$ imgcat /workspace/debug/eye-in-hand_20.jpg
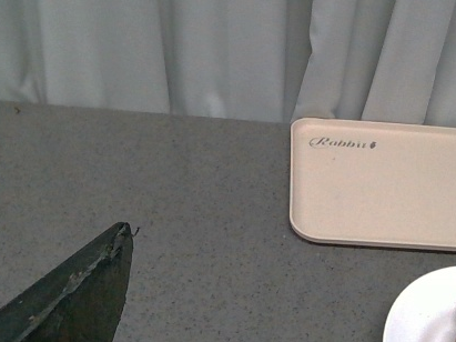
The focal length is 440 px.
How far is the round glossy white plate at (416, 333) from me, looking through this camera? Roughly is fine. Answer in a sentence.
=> From where the picture was taken, the round glossy white plate at (416, 333) is about 368 millimetres away.
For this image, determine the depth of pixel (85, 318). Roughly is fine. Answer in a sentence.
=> Seen from the camera, pixel (85, 318) lies at a depth of 82 millimetres.
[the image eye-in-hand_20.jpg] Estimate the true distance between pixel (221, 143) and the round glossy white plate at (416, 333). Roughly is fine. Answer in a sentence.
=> Measured point to point, pixel (221, 143) and the round glossy white plate at (416, 333) are 373 millimetres apart.
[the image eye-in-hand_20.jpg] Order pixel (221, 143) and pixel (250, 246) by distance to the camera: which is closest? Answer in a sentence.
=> From the camera's viewpoint, the closer of pixel (221, 143) and pixel (250, 246) is pixel (250, 246).
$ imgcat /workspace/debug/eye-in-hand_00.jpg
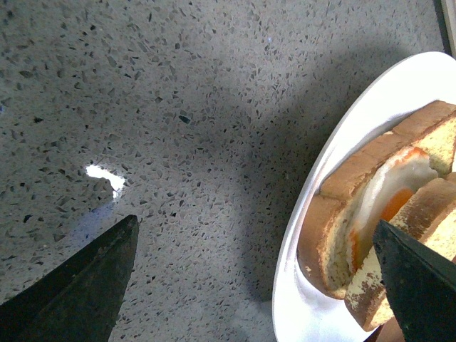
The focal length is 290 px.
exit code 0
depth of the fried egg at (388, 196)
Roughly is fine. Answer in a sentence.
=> The estimated depth of the fried egg at (388, 196) from the camera is 174 millimetres.
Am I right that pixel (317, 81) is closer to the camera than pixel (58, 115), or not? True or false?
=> false
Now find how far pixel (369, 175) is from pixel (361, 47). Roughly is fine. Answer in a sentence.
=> The distance from pixel (361, 47) to pixel (369, 175) is 76 millimetres.
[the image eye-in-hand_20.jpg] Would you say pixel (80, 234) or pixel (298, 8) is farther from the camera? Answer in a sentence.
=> Checking pixel (80, 234) against pixel (298, 8), the farther from the camera turns out to be pixel (298, 8).
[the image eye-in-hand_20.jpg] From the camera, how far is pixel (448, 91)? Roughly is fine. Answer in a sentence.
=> Pixel (448, 91) is at a depth of 632 millimetres.
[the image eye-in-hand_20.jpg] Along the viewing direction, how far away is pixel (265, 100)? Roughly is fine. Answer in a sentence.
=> The camera's distance to pixel (265, 100) comes out to 679 millimetres.
